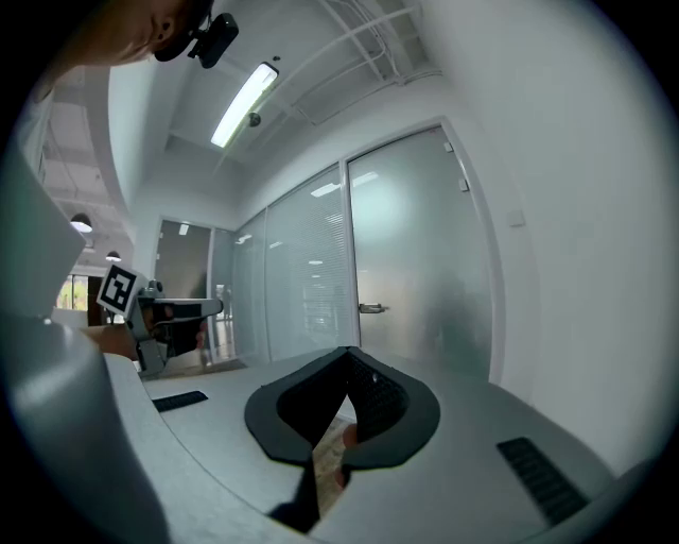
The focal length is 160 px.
- how far away is the spot at pixel <261, 310> from the camera in this shot
- Approx. 6.0 feet
- What's the distance from my viewpoint to the handle located at <371, 308>?
- Approx. 3.6 feet
- which is deeper the spot at pixel <481, 355> or the spot at pixel <243, 183>
- The spot at pixel <243, 183>
- whether the spot at pixel <305, 286> is farther from the viewer than the spot at pixel <474, 277>
Reply YES or NO.
- YES
- Estimate the true distance between the handle located at <371, 308> and the spot at pixel <305, 286>.
- Approx. 2.2 feet
- Measure the spot at pixel <293, 258> to the spot at pixel <481, 355>, straight line.
- Approx. 5.5 feet
- I want to know how far the spot at pixel <308, 203> is from the camera.
- Approx. 4.9 feet
